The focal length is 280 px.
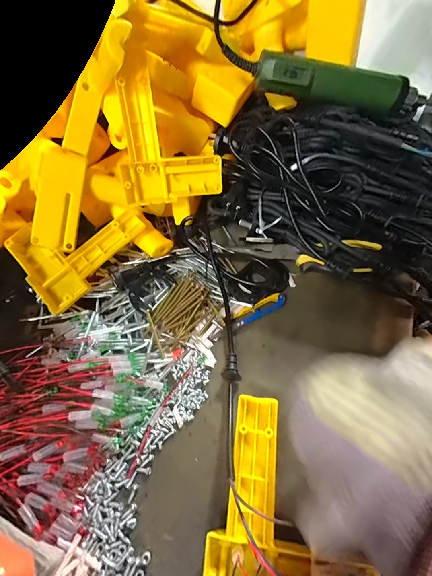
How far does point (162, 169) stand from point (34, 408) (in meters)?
0.277

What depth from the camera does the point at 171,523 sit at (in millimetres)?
228

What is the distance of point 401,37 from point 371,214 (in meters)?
0.230

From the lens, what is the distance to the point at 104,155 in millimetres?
373

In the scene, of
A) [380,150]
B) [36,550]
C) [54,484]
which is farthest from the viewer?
[380,150]

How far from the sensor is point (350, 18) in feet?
1.076

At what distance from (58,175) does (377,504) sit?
0.390m

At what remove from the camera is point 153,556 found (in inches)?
8.52

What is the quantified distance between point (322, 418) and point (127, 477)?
0.582ft

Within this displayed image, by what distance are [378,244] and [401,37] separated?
0.868 feet

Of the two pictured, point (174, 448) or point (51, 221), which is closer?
point (174, 448)

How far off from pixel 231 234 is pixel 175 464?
28.7 cm

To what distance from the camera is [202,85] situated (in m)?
0.349

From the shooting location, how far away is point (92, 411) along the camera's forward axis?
24.8 cm

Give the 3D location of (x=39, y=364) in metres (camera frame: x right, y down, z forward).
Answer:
(-0.179, 0.077, 0.282)

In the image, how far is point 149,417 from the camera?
27.1 centimetres

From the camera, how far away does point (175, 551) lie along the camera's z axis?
0.218 meters

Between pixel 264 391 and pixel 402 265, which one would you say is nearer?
pixel 264 391

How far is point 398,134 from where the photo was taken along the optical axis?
0.334 m

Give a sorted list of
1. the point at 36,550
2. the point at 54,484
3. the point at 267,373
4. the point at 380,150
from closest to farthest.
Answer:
the point at 36,550 → the point at 54,484 → the point at 267,373 → the point at 380,150

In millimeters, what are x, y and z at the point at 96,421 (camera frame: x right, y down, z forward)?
(-106, 119, 247)

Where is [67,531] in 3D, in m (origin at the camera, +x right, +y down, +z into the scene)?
(-0.117, 0.192, 0.219)

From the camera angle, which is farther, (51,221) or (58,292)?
(58,292)
